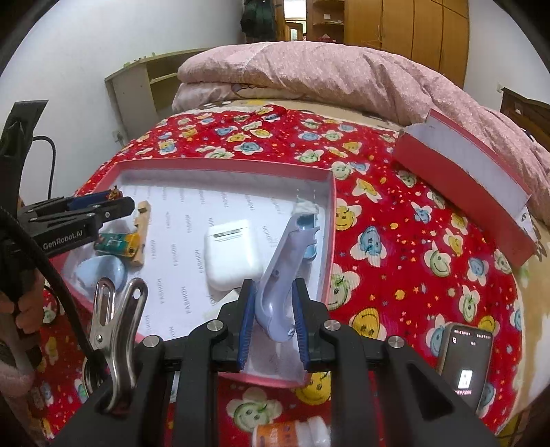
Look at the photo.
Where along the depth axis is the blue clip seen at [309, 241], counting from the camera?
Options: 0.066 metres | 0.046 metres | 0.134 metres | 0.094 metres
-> 0.134 metres
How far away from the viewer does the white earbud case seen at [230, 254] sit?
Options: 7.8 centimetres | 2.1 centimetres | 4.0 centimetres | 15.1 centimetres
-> 15.1 centimetres
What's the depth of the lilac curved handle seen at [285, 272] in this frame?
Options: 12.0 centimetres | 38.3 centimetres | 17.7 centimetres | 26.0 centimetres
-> 12.0 centimetres
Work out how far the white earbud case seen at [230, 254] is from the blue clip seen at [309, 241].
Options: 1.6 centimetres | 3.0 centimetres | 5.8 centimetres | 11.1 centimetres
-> 5.8 centimetres
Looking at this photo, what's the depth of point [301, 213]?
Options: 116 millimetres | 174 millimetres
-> 174 millimetres
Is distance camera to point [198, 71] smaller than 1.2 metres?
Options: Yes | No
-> Yes
